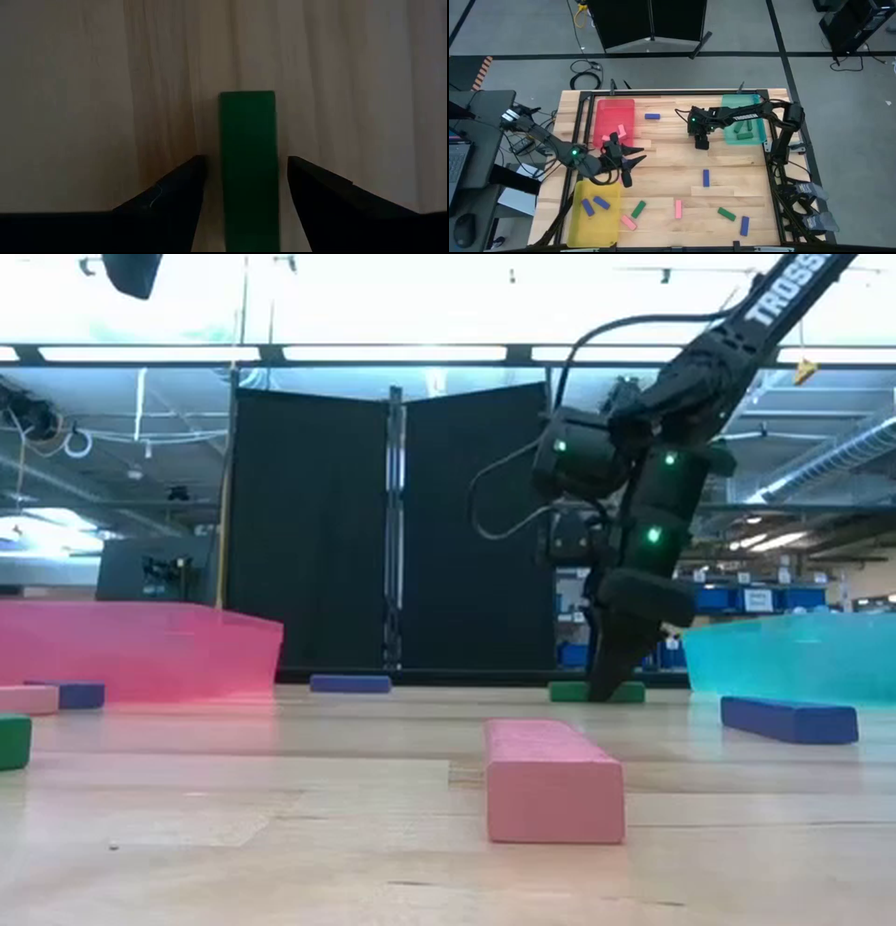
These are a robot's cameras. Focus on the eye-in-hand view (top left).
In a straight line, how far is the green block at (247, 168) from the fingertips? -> 1.6 cm
